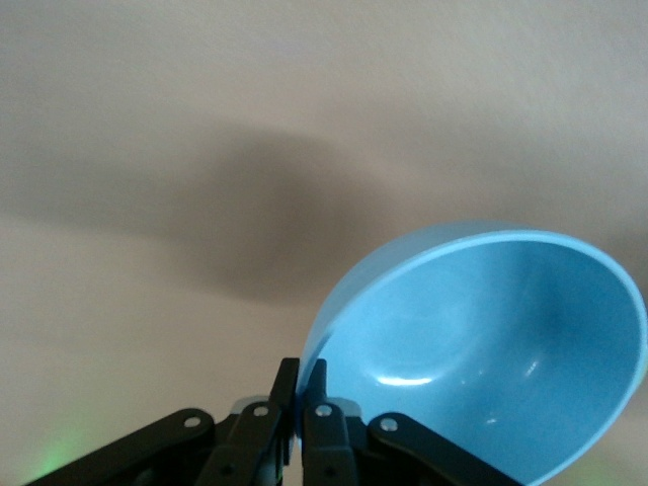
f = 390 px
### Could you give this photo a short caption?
Robot gripper holding a blue bowl

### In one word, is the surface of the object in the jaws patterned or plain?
Plain

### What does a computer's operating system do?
Manages its hardware and programs

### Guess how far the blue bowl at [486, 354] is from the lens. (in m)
0.195 metres

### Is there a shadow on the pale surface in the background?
Yes, a soft dark one

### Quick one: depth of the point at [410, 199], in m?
0.290 metres

